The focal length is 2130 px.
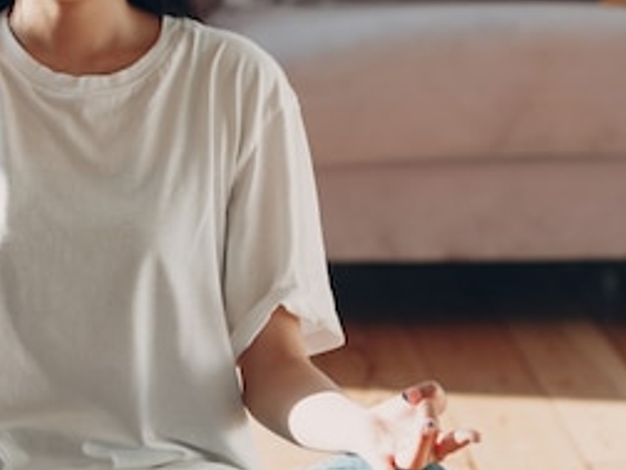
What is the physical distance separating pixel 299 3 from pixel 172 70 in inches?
61.7

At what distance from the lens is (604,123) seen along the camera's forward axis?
10.1 feet

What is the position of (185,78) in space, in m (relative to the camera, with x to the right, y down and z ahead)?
(-0.12, -0.14, 1.93)

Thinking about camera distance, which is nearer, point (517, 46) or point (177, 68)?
point (177, 68)

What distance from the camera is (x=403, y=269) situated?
11.7ft

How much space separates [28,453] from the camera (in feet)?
6.18

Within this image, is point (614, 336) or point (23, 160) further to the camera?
point (614, 336)

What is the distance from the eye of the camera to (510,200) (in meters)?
3.13

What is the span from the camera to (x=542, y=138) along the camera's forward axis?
3093 millimetres

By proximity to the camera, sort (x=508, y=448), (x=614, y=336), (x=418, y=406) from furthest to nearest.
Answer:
(x=614, y=336), (x=508, y=448), (x=418, y=406)

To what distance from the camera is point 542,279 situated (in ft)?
11.5

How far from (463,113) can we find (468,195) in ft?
0.43

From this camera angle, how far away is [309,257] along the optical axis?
1.94 metres

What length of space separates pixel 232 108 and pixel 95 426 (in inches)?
12.2

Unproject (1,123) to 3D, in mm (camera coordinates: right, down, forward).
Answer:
(-279, -100, 1900)

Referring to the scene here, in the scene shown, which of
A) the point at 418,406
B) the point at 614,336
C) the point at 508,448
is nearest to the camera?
the point at 418,406

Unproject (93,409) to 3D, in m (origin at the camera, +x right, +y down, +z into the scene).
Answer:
(-0.19, 0.15, 1.88)

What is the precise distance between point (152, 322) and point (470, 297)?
1.54 m

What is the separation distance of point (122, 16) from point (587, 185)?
51.9 inches

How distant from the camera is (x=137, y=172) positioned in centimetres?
189

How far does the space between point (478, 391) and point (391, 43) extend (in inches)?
21.2

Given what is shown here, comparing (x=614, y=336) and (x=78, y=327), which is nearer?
(x=78, y=327)

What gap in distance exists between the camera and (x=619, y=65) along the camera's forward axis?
3102 millimetres
